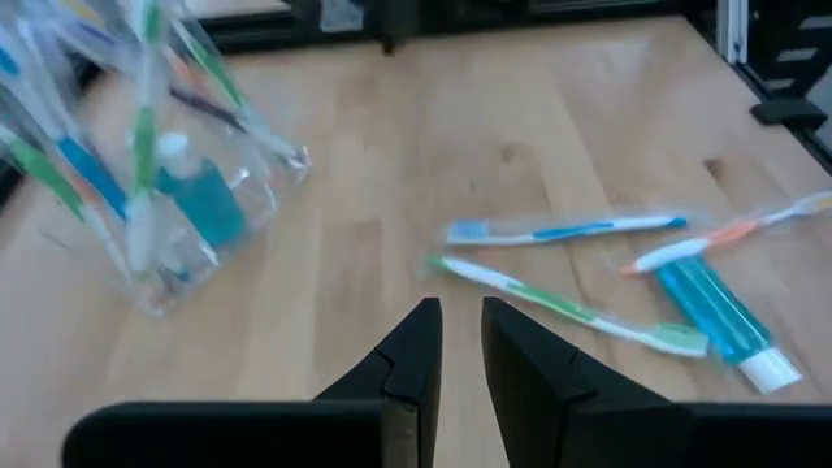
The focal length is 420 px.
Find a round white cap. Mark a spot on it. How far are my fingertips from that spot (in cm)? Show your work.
Where the fingertips would meet: at (458, 311), depth ≈ 11.0 cm
Round white cap: at (767, 368), depth ≈ 23.6 cm
Ahead = object depth - fingertip depth = 23.6 - 11.0 = 12.6 cm
Right of the fingertips ≈ 18.7 cm
Down from the fingertips ≈ 5.5 cm
Straight-line distance = sqrt(ahead^2 + right^2 + down^2) = sqrt(12.6^2 + 18.7^2 + 5.5^2) = 23.2 cm
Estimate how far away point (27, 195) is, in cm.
38.8
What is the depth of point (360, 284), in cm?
30.9
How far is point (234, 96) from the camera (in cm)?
32.1
